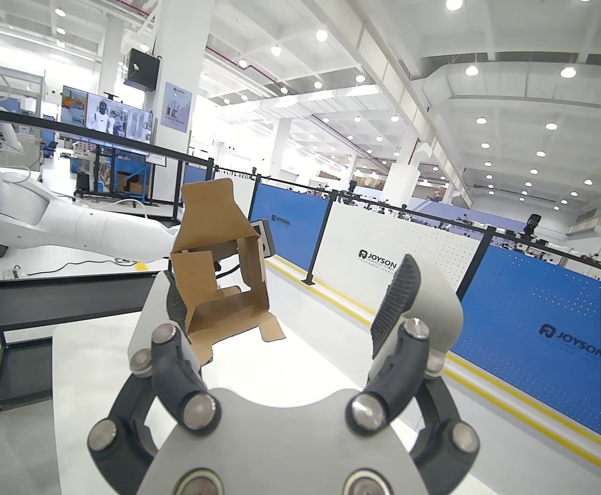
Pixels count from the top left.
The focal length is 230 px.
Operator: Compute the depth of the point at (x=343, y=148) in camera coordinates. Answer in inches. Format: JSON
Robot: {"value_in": 275.9}
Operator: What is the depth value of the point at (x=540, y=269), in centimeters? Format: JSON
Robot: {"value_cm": 136.6}
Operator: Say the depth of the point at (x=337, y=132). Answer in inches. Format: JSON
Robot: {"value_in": 266.5}
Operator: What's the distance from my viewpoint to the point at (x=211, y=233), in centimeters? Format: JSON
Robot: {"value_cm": 20.3}
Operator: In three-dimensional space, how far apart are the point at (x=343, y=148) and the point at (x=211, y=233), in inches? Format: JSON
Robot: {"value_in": 299.3}
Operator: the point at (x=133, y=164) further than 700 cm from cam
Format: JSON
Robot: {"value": false}
